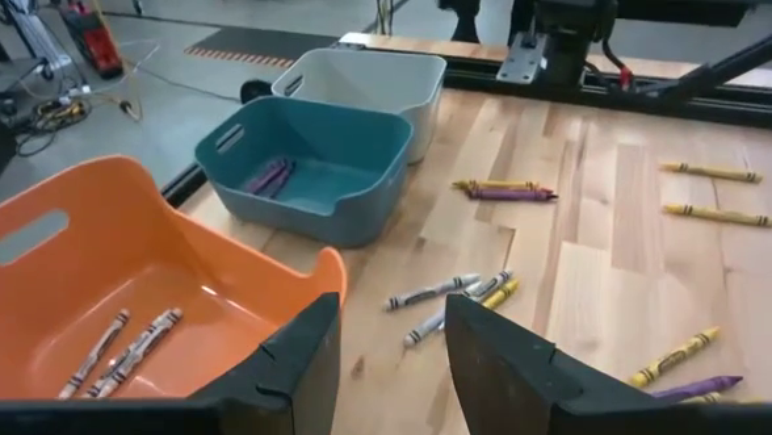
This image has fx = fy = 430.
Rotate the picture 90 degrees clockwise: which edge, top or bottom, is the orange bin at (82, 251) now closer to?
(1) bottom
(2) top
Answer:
(2)
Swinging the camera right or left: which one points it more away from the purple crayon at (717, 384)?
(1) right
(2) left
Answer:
(2)
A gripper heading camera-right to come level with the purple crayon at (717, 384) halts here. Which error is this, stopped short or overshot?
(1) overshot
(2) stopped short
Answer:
(2)
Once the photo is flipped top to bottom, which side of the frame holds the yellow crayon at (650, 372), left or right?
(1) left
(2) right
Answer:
(2)
